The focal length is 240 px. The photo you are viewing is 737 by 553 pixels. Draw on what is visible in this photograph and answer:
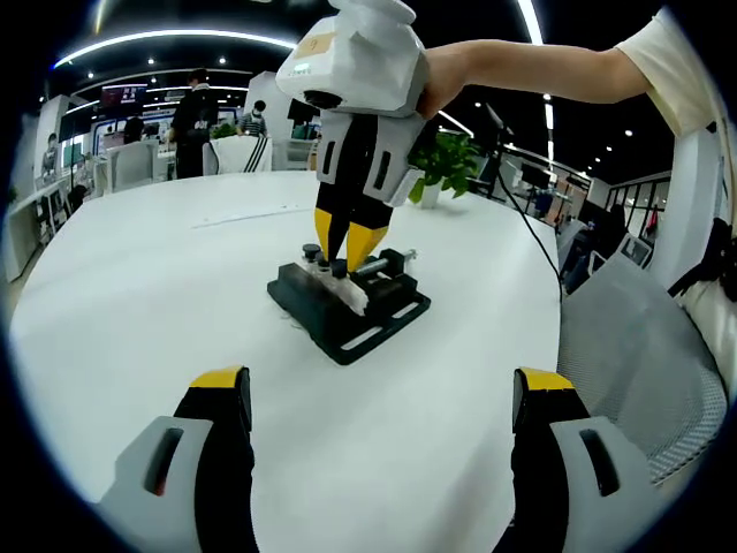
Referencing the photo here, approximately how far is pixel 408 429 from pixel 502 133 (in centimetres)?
251.8

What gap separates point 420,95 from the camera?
4.93 inches

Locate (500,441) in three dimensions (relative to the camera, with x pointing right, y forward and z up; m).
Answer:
(0.097, 0.137, -0.137)

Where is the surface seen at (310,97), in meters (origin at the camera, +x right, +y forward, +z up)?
(-0.037, 0.105, 0.093)

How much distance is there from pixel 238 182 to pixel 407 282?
0.777 meters

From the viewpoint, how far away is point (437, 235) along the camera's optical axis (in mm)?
571

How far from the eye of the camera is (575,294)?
0.359 metres

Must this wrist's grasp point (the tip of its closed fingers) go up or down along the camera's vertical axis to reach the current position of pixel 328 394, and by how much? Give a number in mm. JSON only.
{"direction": "down", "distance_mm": 36}

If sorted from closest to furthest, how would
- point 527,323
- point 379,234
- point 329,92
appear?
point 329,92
point 379,234
point 527,323

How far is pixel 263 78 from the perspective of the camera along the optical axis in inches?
136.71

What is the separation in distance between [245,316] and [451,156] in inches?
29.17

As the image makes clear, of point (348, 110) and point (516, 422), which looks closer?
point (516, 422)

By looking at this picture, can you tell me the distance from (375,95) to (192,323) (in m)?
0.242

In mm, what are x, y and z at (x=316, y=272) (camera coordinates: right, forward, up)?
(-57, 221, -4)

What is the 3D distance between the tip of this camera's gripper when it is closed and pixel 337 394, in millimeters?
69

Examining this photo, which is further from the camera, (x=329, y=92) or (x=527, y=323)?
(x=527, y=323)

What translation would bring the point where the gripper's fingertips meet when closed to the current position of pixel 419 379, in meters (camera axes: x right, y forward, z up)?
(0.032, 0.075, -0.037)

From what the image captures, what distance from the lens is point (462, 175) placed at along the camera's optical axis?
750 millimetres

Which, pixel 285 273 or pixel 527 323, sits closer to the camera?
pixel 285 273

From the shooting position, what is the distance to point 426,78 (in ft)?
0.383

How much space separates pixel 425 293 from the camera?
32.2 cm

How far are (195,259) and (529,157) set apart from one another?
655.0 cm

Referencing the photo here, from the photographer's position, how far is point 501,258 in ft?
1.741

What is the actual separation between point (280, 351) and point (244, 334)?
40mm

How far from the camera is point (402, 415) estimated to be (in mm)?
156

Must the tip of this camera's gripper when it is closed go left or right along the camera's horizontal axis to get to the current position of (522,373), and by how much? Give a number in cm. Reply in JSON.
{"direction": "right", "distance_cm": 6.2}

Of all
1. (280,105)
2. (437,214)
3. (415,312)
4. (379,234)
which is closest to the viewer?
(379,234)
